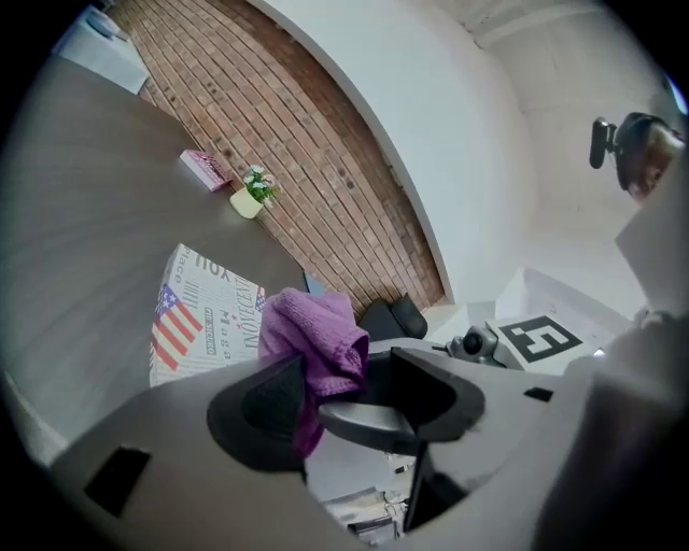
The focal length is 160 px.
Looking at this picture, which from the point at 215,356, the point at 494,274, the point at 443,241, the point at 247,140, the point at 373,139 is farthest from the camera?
the point at 494,274

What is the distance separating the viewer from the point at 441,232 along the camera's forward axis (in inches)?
32.02

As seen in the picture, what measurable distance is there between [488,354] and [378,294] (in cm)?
93.8

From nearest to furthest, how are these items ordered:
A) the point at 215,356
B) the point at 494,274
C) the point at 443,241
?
1. the point at 215,356
2. the point at 443,241
3. the point at 494,274

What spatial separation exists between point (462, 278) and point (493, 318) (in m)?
0.480

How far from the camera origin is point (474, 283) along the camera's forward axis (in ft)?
3.490

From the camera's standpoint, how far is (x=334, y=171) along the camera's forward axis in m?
0.690

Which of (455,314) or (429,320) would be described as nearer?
(455,314)

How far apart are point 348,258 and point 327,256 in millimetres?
114

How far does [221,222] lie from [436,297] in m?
1.394

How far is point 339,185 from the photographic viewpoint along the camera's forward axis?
2.370 feet

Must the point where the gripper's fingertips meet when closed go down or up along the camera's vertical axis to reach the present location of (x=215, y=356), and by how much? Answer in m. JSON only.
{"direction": "down", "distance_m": 0.033}

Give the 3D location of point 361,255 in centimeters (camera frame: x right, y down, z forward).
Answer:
(7.7, -8.9, 89.0)

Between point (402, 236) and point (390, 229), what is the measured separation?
9.1cm

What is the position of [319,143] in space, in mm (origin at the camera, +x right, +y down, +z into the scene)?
(-127, -583, 621)

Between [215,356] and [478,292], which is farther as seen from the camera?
[478,292]

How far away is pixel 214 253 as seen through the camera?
275mm

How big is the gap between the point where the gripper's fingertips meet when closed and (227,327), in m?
0.163

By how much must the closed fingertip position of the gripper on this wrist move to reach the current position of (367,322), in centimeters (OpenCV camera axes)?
(10.8, 23.4, 78.5)

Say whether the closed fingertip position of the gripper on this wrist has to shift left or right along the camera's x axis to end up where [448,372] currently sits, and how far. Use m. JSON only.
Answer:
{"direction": "right", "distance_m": 0.031}

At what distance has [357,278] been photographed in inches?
36.89

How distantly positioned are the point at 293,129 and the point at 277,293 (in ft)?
2.323

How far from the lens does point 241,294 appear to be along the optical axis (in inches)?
9.08

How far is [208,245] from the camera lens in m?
0.267

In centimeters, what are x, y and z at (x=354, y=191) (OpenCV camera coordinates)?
(3.7, -39.7, 75.0)

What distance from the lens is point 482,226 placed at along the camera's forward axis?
88.6 centimetres

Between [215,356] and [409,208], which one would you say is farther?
[409,208]
